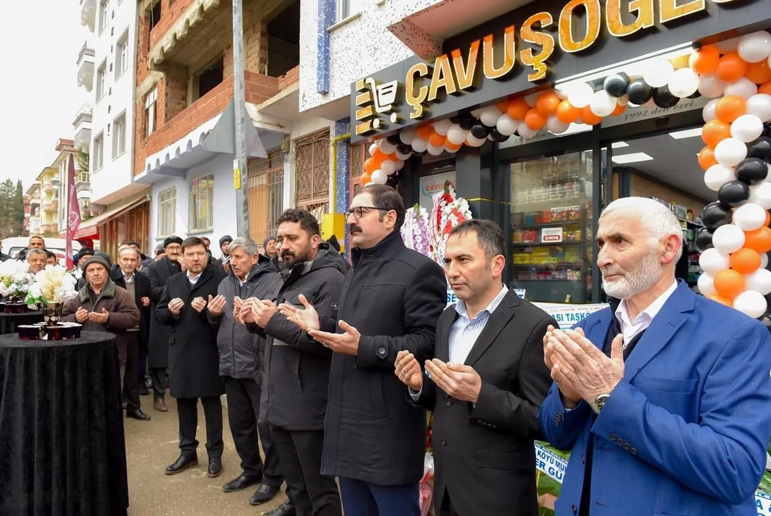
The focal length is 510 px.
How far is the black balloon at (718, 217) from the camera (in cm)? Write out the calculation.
Edges: (701, 215), (731, 215)
True size ≈ 22.1 cm
Size in the image = 731 − 701 = 30 px
Depth = focal length × true size ÷ size in the image = 510 × 22.1 ÷ 30 = 375.7 cm
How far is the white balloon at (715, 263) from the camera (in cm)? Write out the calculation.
Edges: (698, 261), (729, 261)
True size ≈ 22.2 cm
Size in the image = 729 − 698 = 31 px
Depth = focal length × true size ÷ size in the image = 510 × 22.2 ÷ 31 = 365.2 cm
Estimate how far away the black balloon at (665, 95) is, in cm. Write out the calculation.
Edges: (654, 88), (673, 106)
True size ≈ 21.6 cm
Size in the image = √((673 − 654)² + (106 − 88)²) = 26 px
Depth = focal length × true size ÷ size in the image = 510 × 21.6 ÷ 26 = 423.7 cm
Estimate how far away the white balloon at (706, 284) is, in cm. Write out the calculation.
Edges: (706, 272), (706, 297)
True size ≈ 18.2 cm
Size in the image = 297 − 272 = 25 px
Depth = focal length × true size ÷ size in the image = 510 × 18.2 ÷ 25 = 371.3 cm
